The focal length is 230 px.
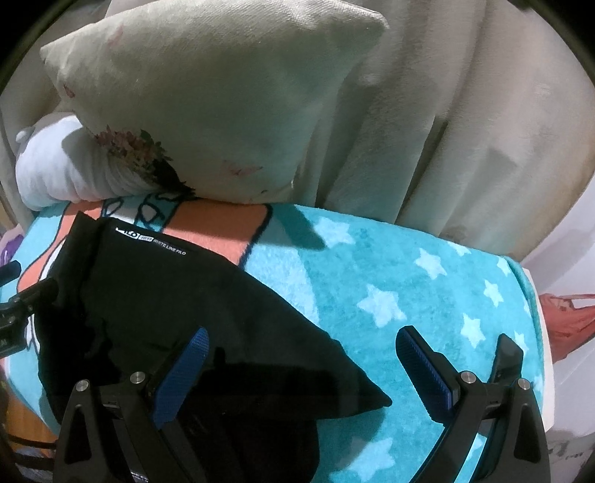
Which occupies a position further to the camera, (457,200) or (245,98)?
(457,200)

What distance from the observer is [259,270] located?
10.66 inches

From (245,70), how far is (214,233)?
0.681 feet

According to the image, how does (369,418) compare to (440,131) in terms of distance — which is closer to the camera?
(369,418)

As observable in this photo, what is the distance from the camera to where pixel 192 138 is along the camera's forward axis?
0.618 ft

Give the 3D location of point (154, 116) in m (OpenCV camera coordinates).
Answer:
(-0.125, -0.113, 0.150)

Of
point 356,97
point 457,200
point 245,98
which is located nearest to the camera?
point 245,98

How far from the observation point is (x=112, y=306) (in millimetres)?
188

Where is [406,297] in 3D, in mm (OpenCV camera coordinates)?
(139, 70, 263)

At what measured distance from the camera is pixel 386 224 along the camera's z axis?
0.336 metres

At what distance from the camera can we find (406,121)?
0.786 ft

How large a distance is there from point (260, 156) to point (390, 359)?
0.888ft

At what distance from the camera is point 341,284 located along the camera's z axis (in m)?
0.268

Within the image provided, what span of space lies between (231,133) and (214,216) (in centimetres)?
14.1

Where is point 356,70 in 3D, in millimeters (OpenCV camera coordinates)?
(64, -188, 193)

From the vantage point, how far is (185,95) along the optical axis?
0.139 metres

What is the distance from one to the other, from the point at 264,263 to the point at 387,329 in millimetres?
167

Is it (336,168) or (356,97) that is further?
(336,168)

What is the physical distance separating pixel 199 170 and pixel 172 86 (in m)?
0.123

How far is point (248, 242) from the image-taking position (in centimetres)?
29.3

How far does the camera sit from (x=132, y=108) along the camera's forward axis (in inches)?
5.29

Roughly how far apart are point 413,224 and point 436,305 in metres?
0.159

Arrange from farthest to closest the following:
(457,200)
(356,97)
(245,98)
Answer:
(457,200) > (356,97) > (245,98)
